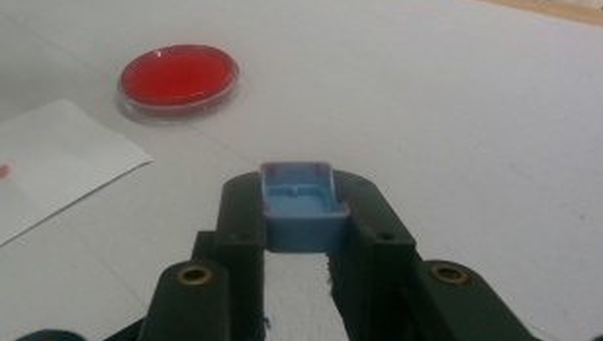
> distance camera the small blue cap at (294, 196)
10.0 centimetres or so.
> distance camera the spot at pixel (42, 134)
24.8 centimetres or so.
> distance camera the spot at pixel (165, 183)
21.7 centimetres or so.
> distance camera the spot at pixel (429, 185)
21.9 centimetres or so.
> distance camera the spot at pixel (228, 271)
7.3 centimetres or so.
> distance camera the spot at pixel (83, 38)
35.3 centimetres or so.
